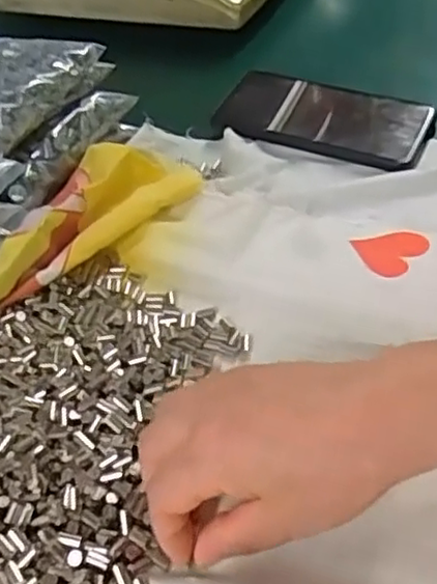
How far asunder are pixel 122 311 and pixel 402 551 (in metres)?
0.204

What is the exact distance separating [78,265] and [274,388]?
203 mm

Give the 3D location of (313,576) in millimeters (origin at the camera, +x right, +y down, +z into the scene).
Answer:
(40, 120, 304)

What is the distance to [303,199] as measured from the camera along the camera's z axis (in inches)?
18.50

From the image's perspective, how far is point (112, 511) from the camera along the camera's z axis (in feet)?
1.076

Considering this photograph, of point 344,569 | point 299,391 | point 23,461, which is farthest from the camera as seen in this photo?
point 23,461

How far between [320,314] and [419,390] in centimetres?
13.0

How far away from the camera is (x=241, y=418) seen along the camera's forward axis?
271 mm

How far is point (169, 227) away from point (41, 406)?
0.503 feet

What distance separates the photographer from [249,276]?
0.421 m

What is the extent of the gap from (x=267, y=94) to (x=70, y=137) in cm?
16.6

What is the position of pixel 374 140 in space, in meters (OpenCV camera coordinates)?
(0.114, -0.111, 0.496)

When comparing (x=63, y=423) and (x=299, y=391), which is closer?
(x=299, y=391)

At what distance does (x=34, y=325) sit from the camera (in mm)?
412

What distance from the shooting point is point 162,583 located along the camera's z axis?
0.313m

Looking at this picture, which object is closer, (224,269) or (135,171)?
(224,269)

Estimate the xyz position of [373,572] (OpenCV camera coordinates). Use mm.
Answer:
(66, 118, 303)

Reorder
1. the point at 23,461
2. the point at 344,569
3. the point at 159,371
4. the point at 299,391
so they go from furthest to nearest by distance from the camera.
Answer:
1. the point at 159,371
2. the point at 23,461
3. the point at 344,569
4. the point at 299,391

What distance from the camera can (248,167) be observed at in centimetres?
49.5

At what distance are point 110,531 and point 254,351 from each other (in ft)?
0.404

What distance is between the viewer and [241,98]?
0.546m

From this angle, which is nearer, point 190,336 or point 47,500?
point 47,500

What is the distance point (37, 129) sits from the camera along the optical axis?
476 mm
